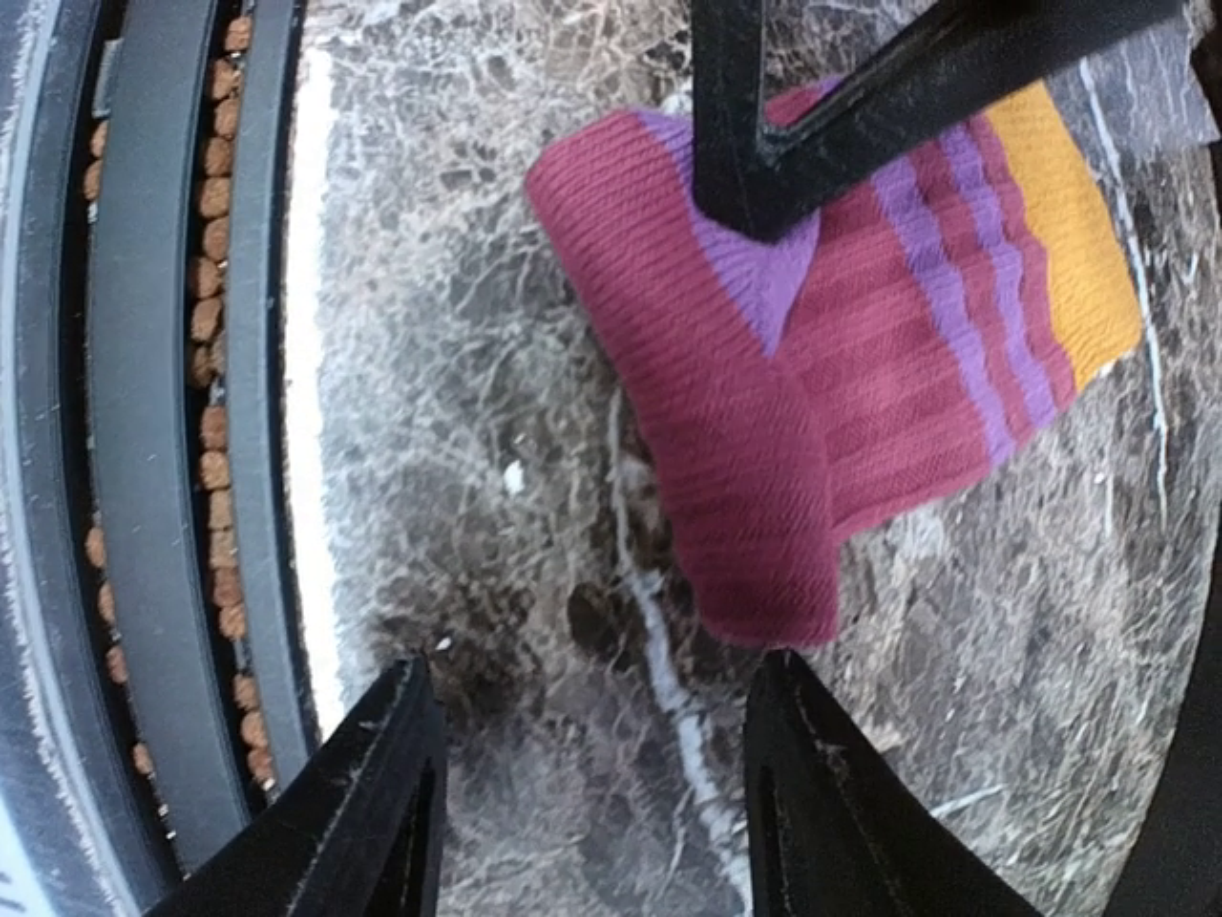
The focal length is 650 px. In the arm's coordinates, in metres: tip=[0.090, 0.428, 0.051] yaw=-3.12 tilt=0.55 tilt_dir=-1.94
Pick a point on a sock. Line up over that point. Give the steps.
Sock: pixel (833, 377)
Going straight down, the gripper lands at: (554, 600)
Offset right in the image ~ 0.048 m
Offset up in the image ~ 0.041 m
Image right, in the arm's axes = (cos(yaw), sin(yaw)) = (cos(-3.12), sin(-3.12)) = (-1.000, -0.022)
Image up, in the arm's axes = (-sin(yaw), cos(yaw)) = (0.022, -1.000)
Move = offset right * image right + offset up * image up = 0.048 * (-1.000, -0.022) + 0.041 * (0.022, -1.000) = (-0.047, -0.042) m
New position = tip + move = (0.090, 0.428) + (-0.047, -0.042) = (0.043, 0.386) m
Distance to move = sqrt((-0.047)**2 + (-0.042)**2) = 0.063 m
Lined up before moving (within 0.02 m)? 0.063 >= 0.02, so no
